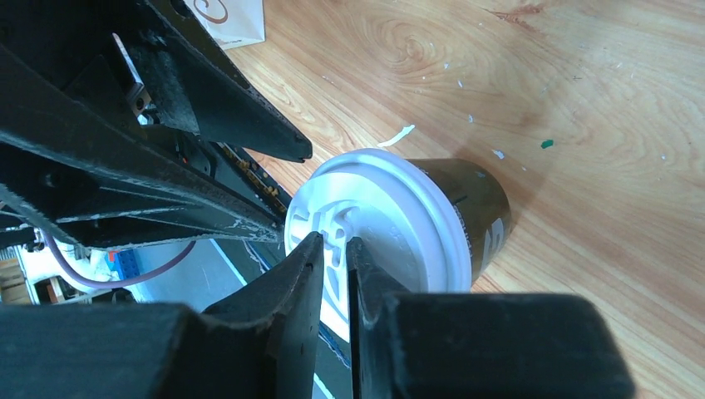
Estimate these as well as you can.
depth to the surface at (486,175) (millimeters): 199
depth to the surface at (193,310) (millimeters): 38
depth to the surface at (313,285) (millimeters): 112
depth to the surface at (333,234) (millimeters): 151
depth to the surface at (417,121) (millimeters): 231
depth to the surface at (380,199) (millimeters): 132
